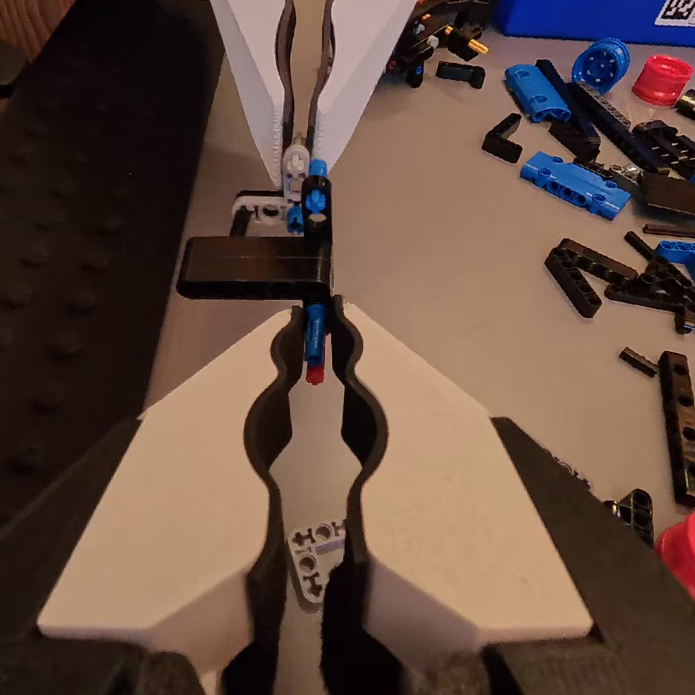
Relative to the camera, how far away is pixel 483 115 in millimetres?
368

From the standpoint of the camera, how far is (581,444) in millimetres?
220

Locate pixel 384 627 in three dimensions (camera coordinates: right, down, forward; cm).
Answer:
(0.5, 3.6, 7.2)

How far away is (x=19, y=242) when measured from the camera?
219 mm

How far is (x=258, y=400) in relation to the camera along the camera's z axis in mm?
97

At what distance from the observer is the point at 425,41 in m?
0.368

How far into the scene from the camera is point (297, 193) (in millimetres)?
168

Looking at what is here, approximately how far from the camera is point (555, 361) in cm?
24.5

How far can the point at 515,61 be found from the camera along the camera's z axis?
1.387 ft

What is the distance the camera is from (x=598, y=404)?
234 millimetres
